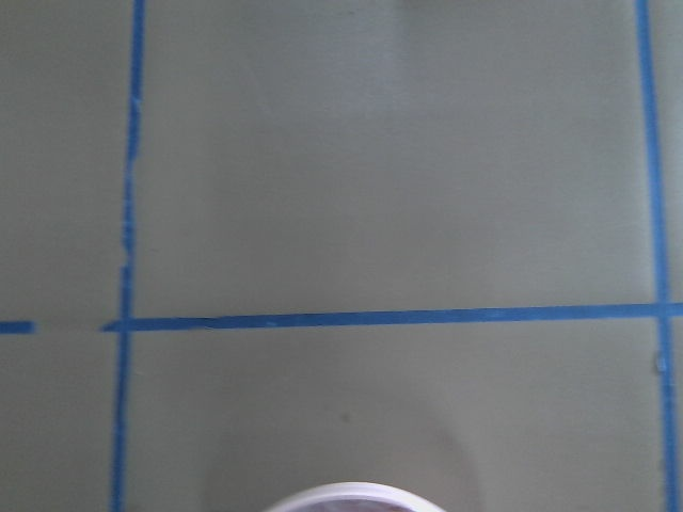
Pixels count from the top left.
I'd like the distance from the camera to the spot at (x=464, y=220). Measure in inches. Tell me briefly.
About 14.9 inches.
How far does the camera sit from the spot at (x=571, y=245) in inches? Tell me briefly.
Around 14.7 inches.
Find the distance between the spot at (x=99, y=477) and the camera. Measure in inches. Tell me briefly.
Depth: 14.6 inches.
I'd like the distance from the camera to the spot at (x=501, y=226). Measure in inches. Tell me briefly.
That's 14.9 inches.
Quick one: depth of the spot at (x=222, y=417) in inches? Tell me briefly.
Maybe 14.7 inches.
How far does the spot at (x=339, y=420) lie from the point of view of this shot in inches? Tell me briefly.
Looks like 14.5 inches.
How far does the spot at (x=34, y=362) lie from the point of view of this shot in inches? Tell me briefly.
Depth: 15.1 inches.
